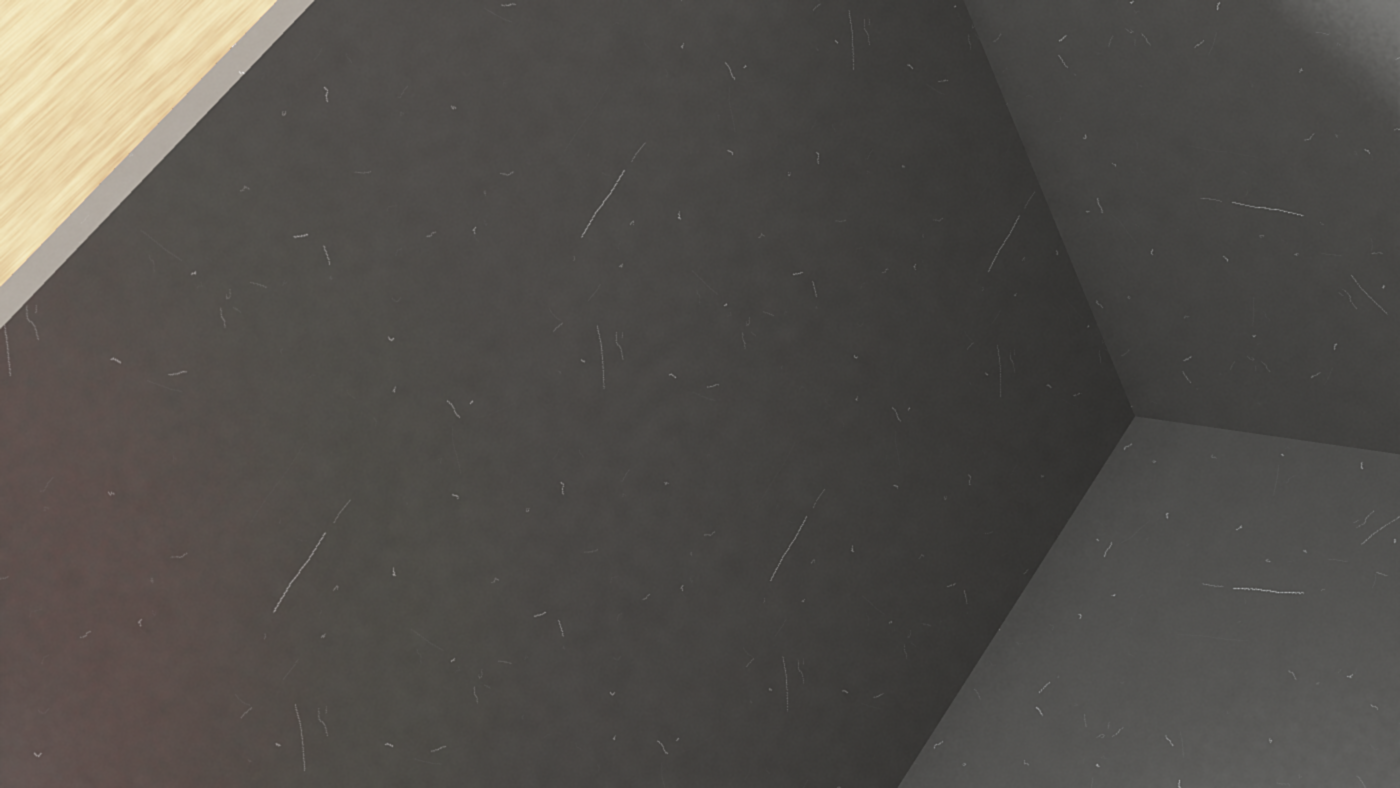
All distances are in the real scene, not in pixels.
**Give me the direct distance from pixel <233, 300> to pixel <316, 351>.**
18 millimetres.

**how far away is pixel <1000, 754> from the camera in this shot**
541 millimetres.

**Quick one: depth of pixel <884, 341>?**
524 millimetres.

